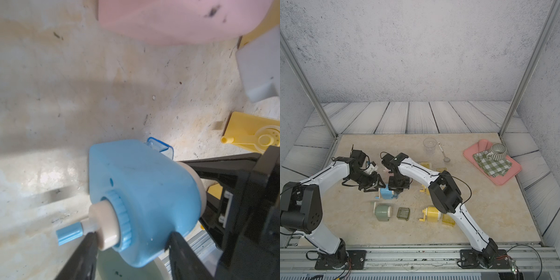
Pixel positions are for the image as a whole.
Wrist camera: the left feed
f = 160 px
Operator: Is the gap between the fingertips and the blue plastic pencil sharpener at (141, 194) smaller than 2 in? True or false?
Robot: True.
